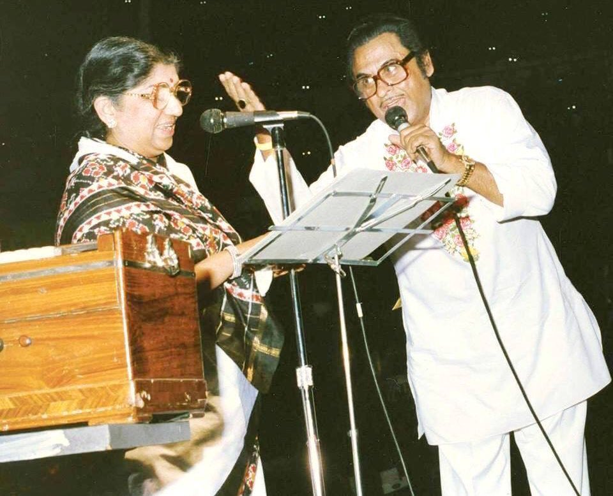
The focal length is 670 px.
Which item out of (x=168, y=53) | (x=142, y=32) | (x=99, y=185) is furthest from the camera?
(x=142, y=32)

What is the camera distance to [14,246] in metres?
4.36

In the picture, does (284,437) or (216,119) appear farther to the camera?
(284,437)

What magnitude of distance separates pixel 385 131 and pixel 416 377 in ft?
3.33

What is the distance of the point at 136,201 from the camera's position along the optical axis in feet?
6.72

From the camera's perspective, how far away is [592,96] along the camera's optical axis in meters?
5.12

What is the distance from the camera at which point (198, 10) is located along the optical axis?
4352mm

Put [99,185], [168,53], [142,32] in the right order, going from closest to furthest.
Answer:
[99,185]
[168,53]
[142,32]

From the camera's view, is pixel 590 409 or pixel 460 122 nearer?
pixel 460 122

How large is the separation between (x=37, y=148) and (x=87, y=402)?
11.2ft

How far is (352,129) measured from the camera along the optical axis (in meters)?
4.84

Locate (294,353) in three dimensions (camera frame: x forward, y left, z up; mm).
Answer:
(4879, 86, -765)

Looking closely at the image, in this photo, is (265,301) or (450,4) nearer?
(265,301)

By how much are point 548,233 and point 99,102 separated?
12.3 feet

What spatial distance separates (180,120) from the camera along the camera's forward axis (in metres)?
4.46

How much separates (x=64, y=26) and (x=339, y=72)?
6.28ft

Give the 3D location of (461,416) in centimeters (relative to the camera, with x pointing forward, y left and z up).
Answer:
(248, -57, -62)

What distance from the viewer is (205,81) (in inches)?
176

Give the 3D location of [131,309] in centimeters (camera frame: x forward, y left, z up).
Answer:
(134, 35, -12)

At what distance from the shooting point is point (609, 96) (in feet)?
16.9

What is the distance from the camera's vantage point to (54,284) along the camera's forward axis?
1.35 m

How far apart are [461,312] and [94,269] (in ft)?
4.99

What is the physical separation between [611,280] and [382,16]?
343 centimetres
